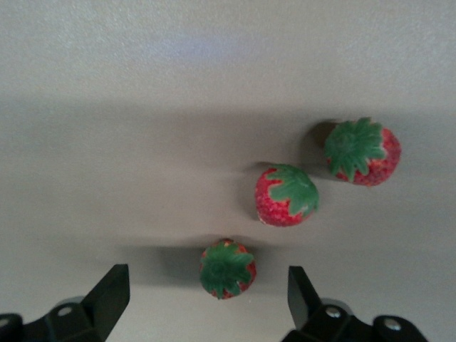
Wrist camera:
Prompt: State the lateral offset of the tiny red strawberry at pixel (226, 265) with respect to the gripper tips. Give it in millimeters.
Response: right: 9 millimetres

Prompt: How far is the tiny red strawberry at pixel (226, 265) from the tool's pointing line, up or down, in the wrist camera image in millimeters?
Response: up: 14 millimetres

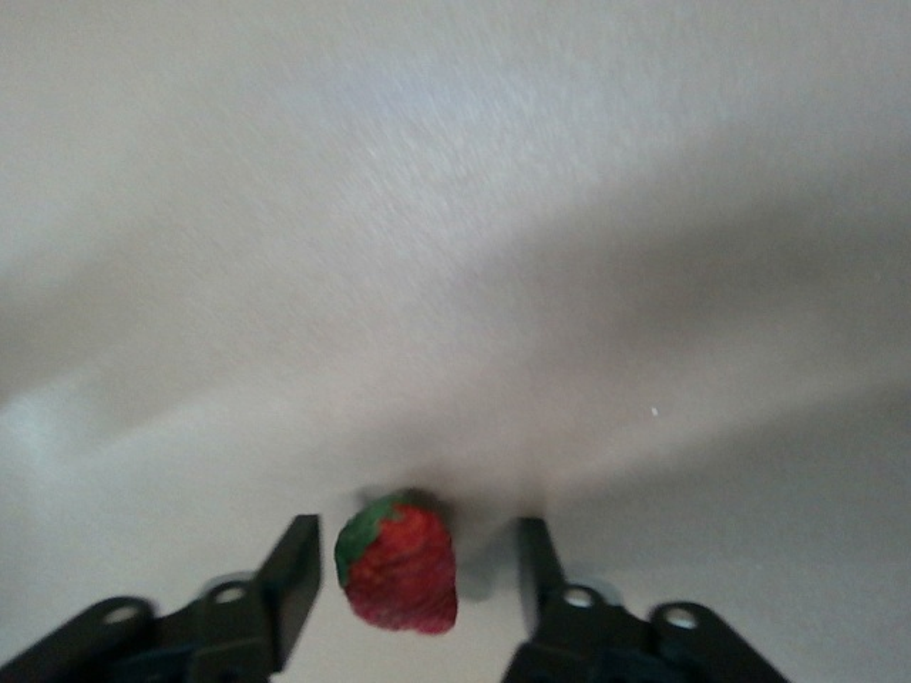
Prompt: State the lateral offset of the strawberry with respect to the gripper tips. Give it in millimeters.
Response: left: 7 millimetres

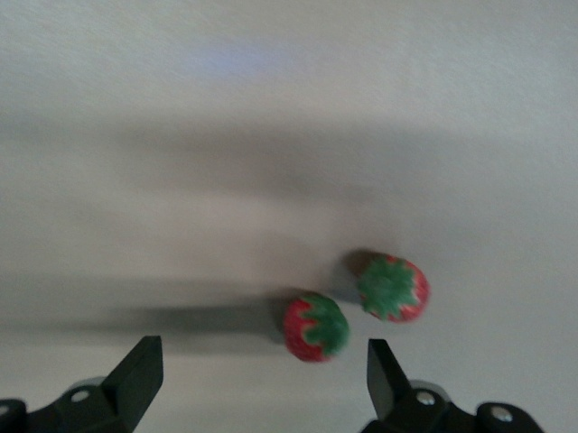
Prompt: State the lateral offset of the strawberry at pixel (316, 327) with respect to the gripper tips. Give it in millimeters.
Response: right: 22 millimetres

